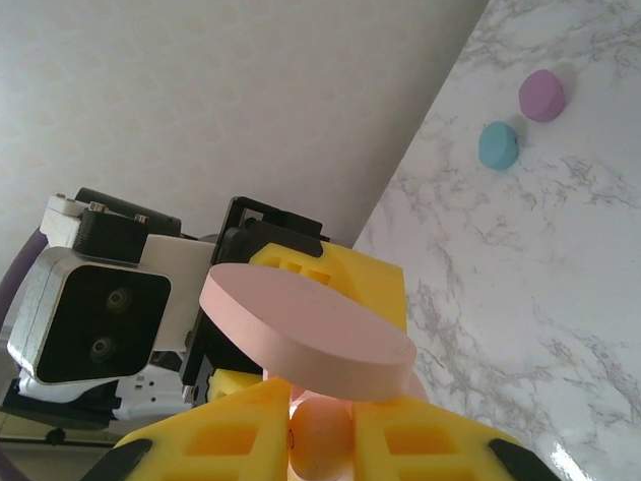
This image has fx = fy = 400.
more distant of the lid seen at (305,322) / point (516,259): Point (516,259).
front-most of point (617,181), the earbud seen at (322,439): The earbud seen at (322,439).
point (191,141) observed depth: 63.6 centimetres.
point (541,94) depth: 44.1 centimetres.
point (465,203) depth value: 53.0 centimetres.
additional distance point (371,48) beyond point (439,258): 11.0 centimetres.
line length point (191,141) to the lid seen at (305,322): 61.6 centimetres.
